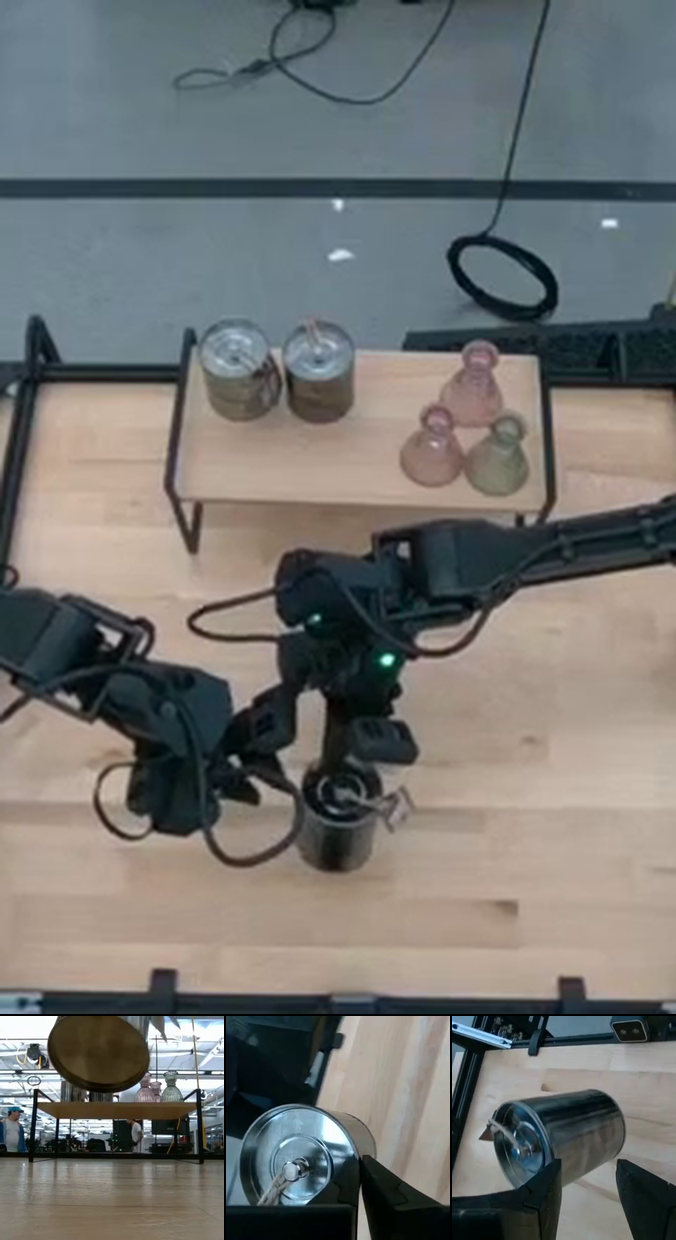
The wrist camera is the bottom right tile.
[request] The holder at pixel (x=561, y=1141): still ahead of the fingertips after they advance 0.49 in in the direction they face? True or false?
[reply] True
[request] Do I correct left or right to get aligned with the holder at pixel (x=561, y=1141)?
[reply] Pretty sure it's left.
